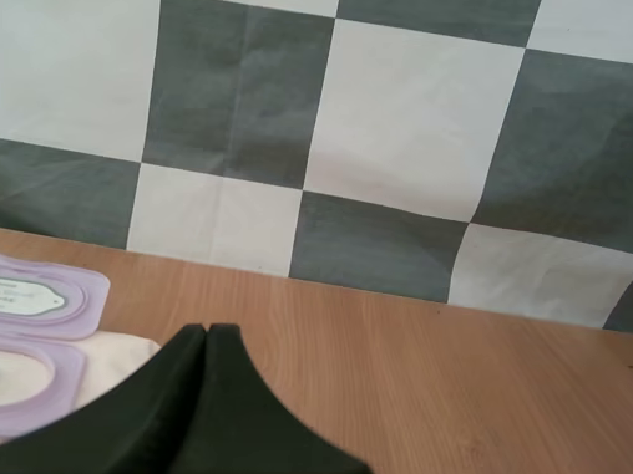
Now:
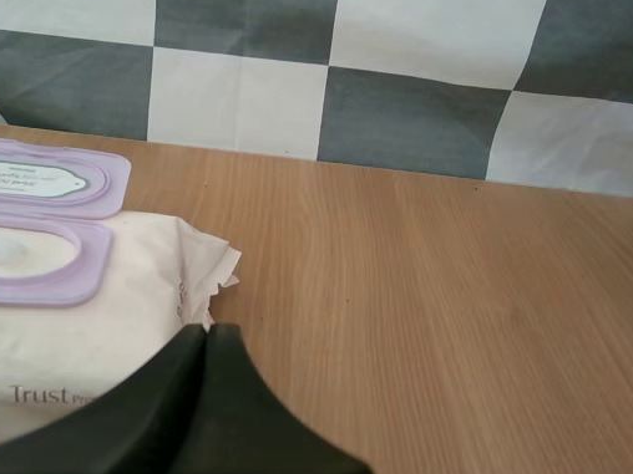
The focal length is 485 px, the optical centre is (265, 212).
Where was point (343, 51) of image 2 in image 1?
[316, 178]
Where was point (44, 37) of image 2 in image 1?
[38, 148]
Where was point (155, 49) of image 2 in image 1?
[142, 165]
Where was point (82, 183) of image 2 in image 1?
[61, 301]
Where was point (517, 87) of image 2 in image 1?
[474, 220]
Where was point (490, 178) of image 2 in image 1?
[451, 302]
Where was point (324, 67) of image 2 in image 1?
[298, 191]
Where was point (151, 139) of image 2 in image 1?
[130, 248]
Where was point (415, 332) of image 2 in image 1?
[376, 465]
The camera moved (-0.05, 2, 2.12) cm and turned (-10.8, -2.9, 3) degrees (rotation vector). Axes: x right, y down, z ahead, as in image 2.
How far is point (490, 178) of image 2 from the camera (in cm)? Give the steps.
In image 1: (451, 302)
Lens distortion: small
Corrected for the turn = (451, 302) rotated by (10.8, 2.9, -3) degrees = (479, 200)
Shift in y = 200 - 178 = 22 px
Pixels from centre = 200 - 212 = -12 px
Depth = (focal length · move down - pixels from centre · move ahead) / shift = (485 · 2 - (-12) · 2.12) / 22 = (970 - (-25.44)) / 22 = 995.44 / 22 = 45.2 cm
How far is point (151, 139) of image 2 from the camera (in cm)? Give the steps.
In image 1: (130, 248)
Lens distortion: small
Corrected for the turn = (130, 248) rotated by (10.8, 2.9, -3) degrees = (156, 163)
Shift in y = 163 - 139 = 24 px
Pixels from centre = 163 - 212 = -49 px
Depth = (focal length · move down - pixels from centre · move ahead) / shift = (485 · 2 - (-49) · 2.12) / 24 = (970 - (-103.88)) / 24 = 1073.88 / 24 = 44.7 cm
